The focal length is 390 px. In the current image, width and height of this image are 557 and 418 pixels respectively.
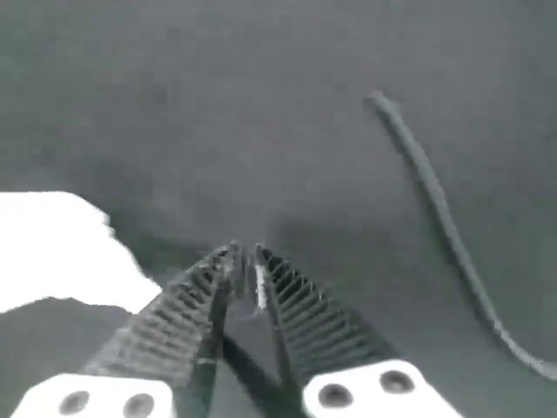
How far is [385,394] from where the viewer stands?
76mm

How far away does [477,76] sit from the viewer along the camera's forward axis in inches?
4.98

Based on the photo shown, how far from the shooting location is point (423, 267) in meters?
0.145

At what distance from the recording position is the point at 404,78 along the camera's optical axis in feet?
0.415

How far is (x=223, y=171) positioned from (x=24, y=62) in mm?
72

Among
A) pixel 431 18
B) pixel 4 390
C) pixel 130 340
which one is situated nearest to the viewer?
pixel 130 340

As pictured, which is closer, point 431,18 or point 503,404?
point 431,18

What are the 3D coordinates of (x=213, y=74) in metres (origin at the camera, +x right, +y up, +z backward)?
(-0.024, 0.044, -0.130)

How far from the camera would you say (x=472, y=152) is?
0.433 ft

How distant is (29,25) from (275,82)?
0.079m

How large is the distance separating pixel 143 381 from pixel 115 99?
93mm

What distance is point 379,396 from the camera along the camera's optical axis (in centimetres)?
7.6

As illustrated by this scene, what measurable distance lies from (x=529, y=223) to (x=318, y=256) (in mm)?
76

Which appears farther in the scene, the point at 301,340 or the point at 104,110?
the point at 104,110

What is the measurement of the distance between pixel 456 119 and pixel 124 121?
11.1cm

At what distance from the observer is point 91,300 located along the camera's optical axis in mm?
147

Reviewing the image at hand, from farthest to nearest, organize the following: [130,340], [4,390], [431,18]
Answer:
[4,390] → [431,18] → [130,340]

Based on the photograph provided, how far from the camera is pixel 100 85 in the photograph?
13.0cm

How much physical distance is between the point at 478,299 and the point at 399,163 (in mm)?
61

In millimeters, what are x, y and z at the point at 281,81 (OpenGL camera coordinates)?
(-2, 41, -127)

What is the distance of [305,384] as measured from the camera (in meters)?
0.081

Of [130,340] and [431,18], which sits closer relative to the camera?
[130,340]

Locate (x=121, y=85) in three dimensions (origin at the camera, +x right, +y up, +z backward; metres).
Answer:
(-0.055, 0.041, -0.130)
